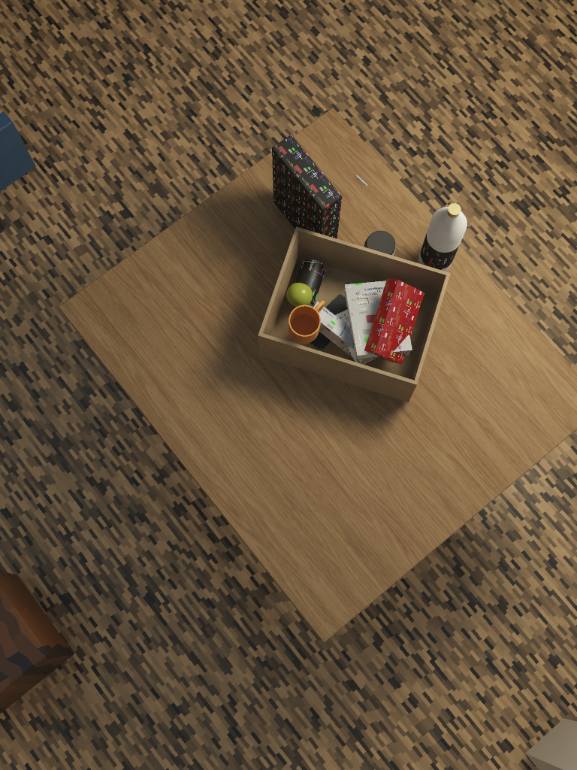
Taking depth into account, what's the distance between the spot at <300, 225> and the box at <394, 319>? Around 0.38 meters.
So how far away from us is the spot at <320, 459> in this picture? Around 2.44 meters.
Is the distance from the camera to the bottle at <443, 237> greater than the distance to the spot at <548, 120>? No.
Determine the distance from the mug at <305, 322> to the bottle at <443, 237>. Around 0.40 meters.
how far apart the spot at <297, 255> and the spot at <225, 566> Around 1.15 meters.
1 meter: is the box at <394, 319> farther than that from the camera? Yes.
